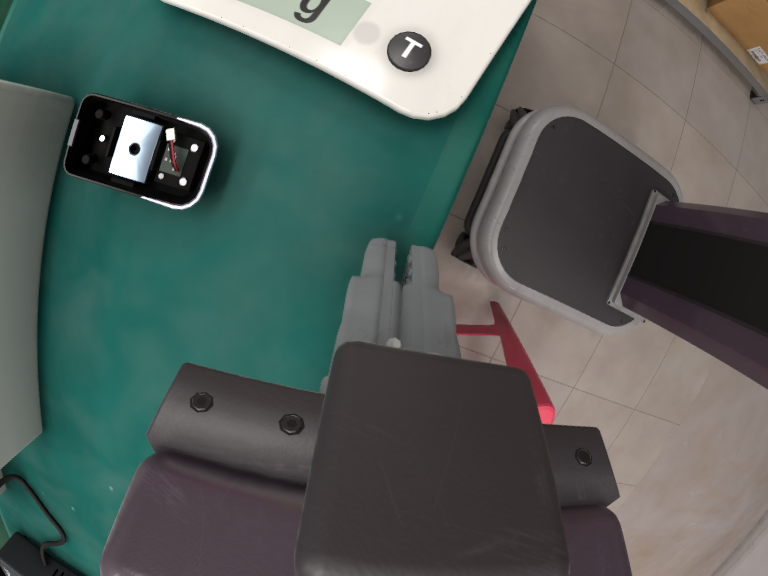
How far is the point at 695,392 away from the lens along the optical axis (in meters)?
1.067

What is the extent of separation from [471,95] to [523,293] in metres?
0.604

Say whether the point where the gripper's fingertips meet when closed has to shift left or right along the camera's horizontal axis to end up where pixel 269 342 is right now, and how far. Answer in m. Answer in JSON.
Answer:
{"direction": "left", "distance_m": 0.062}

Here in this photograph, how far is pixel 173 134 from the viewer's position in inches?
5.41

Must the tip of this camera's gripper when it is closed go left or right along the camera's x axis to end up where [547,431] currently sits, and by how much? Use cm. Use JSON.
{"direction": "right", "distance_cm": 3.0}

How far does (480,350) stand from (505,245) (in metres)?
0.400

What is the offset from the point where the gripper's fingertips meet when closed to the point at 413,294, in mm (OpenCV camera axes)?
(4, 9, -35)

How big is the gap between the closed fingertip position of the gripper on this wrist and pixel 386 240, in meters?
0.016

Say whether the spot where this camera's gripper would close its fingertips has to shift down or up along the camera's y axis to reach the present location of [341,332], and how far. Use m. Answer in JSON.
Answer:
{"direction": "down", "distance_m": 0.019}

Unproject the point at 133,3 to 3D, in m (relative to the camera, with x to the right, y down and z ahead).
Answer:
(-0.135, -0.154, 0.137)

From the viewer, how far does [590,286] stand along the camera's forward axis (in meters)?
0.703

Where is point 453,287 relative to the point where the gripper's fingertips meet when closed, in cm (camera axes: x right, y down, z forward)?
(16.8, 0.6, 79.5)

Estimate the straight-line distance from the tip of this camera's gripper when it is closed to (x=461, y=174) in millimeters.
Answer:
54

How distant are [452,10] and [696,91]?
4.171 feet

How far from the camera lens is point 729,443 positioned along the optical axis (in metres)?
1.155

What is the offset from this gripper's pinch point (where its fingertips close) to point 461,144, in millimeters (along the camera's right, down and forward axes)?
(29, -57, 4)

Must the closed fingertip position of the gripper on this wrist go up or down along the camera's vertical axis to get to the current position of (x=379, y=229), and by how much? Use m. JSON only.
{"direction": "up", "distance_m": 0.019}

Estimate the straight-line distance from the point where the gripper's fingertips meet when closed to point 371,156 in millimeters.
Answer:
52

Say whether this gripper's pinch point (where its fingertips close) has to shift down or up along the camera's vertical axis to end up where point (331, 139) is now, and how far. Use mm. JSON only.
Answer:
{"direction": "up", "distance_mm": 59}

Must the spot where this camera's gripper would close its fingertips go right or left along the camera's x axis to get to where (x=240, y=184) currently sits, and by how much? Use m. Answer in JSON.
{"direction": "left", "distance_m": 0.071}
